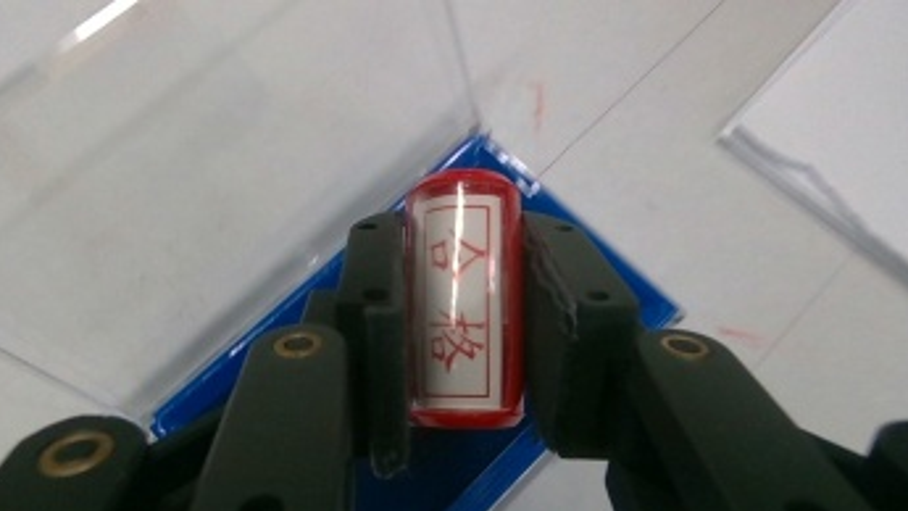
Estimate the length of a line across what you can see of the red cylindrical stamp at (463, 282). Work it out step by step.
Real span: about 4.7 cm
Edges: (462, 169), (466, 427)
Span in the image = sqrt((466 - 462)^2 + (427 - 169)^2) = 258 px
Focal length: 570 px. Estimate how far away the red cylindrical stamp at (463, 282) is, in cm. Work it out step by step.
Depth = focal length * real span / span in the image = 570 * 4.7 / 258 = 10.4 cm
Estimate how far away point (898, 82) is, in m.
0.197
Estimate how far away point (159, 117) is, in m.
0.200
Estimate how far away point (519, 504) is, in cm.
16.6
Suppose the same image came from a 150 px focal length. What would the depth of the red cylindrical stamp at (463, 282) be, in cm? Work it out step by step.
Depth = focal length * real span / span in the image = 150 * 4.7 / 258 = 2.7 cm
